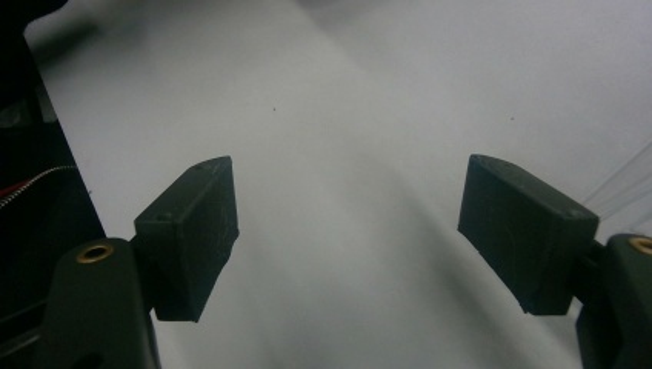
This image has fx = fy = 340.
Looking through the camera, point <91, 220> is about twenty-two centimetres away.
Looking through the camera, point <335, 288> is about fourteen centimetres away.
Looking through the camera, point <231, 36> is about twenty centimetres away.
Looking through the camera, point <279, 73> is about eighteen centimetres away.
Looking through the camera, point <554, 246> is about seven centimetres away.
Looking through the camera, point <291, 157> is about sixteen centimetres away.
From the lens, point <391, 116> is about sixteen centimetres away.
